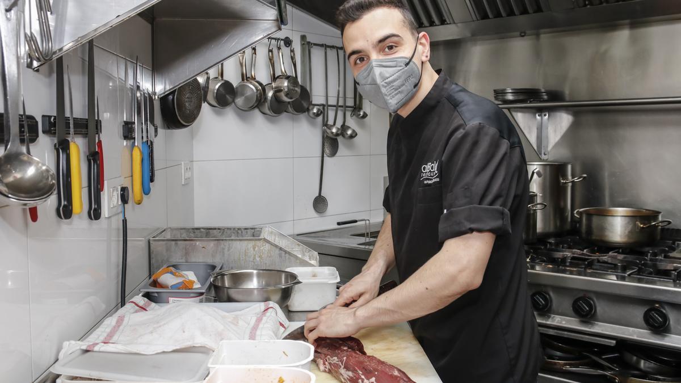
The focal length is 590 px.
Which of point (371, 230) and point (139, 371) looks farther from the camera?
point (371, 230)

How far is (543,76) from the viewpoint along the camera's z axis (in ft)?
9.24

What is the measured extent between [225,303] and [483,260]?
662 millimetres

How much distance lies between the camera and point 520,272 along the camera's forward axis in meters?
1.42

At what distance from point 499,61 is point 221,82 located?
139cm

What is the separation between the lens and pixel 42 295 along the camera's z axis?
1.09 m

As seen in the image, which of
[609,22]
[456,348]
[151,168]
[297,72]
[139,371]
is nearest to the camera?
[139,371]

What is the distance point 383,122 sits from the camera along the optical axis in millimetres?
3432

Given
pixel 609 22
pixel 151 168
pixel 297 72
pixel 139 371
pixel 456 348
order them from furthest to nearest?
1. pixel 297 72
2. pixel 609 22
3. pixel 151 168
4. pixel 456 348
5. pixel 139 371

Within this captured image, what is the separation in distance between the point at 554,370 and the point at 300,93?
1.72 m

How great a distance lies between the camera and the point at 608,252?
226cm

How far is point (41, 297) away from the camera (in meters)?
1.08

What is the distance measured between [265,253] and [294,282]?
365 mm

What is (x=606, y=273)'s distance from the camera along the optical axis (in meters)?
1.98

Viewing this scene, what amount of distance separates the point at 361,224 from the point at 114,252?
1.91m

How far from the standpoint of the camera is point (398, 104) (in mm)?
1447

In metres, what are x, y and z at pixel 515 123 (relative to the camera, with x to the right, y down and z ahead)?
(0.87, -0.34, 2.91)

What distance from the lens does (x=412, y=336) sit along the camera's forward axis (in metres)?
1.44

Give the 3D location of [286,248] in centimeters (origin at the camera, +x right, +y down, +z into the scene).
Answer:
(-18, 19, 193)

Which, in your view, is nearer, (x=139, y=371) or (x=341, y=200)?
(x=139, y=371)

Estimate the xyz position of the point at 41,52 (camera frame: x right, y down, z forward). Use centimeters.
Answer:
(-51, -24, 100)

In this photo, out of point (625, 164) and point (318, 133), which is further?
point (318, 133)

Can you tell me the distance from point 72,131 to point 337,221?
212 centimetres
